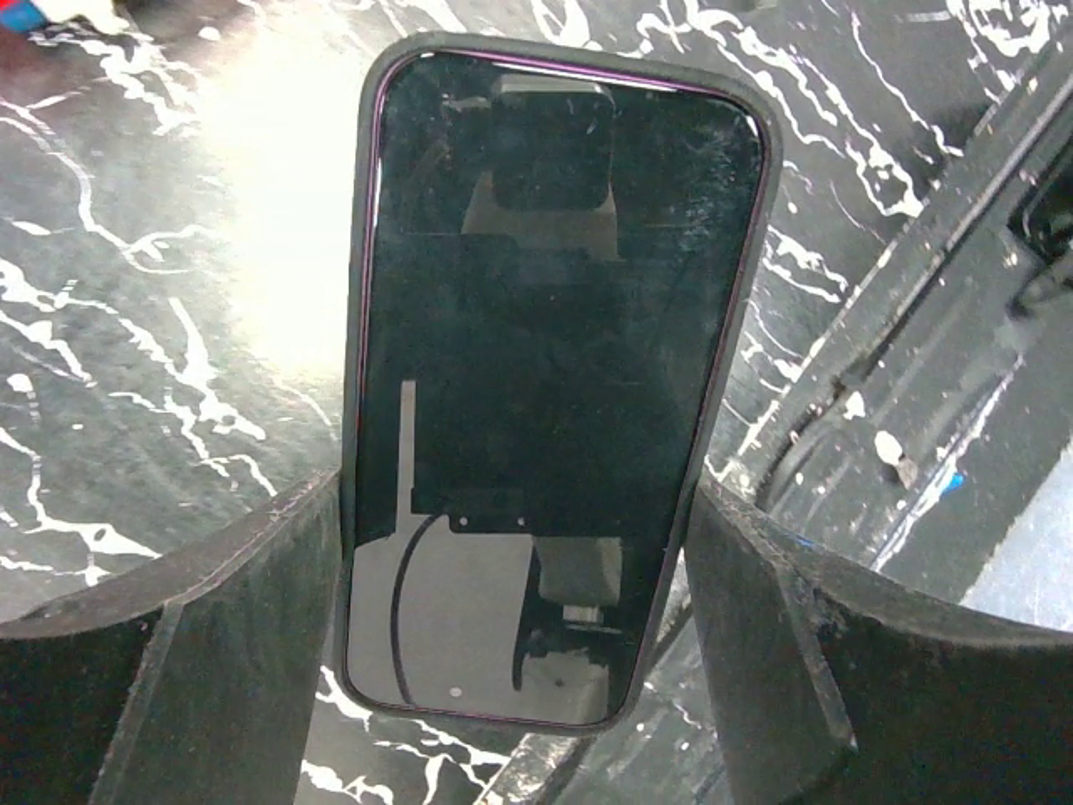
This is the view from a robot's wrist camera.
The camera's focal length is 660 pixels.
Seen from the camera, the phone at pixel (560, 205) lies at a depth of 11.4 cm.
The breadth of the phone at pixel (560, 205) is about 7.3 cm.
